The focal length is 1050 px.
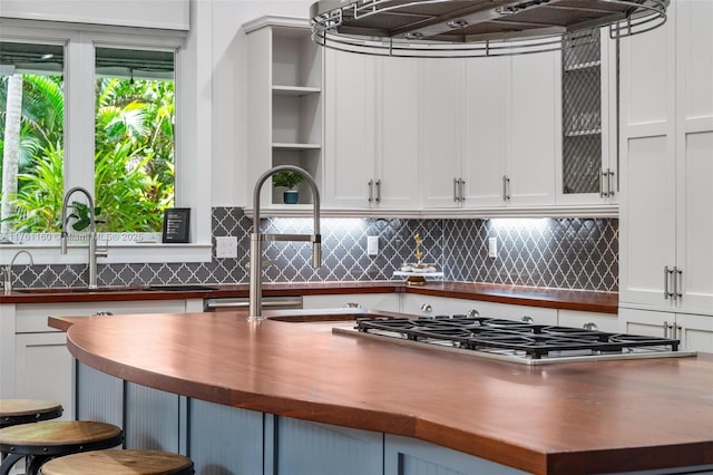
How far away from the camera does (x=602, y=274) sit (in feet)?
17.5

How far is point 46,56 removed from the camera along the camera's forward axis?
19.2 ft

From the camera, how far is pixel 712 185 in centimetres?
407

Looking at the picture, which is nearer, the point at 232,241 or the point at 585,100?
the point at 585,100

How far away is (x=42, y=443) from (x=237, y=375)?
934mm

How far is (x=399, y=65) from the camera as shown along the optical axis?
6.11m

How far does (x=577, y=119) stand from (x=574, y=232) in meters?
0.71

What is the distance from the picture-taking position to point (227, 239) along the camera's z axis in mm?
6012

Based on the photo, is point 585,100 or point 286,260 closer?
point 585,100

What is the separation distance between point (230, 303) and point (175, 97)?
1.39 metres

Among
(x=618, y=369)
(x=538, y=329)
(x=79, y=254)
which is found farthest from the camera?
(x=79, y=254)

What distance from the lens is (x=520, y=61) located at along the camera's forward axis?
5406 mm

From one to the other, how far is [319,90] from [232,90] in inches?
20.8

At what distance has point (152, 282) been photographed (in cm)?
580

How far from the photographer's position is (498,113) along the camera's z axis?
5578 millimetres

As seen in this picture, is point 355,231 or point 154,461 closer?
point 154,461

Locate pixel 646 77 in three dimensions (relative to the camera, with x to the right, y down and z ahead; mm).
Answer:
(1203, -663, 4363)

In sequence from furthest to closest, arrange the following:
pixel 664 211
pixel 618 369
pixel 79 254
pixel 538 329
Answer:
pixel 79 254
pixel 664 211
pixel 538 329
pixel 618 369

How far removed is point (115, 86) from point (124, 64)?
14 centimetres

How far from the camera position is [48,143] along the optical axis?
19.2 ft

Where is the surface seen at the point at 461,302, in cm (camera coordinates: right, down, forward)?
(54, 33, 538)

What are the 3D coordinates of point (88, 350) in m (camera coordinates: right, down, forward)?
(-0.72, 0.30, 2.84)

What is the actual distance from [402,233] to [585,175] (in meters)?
1.77
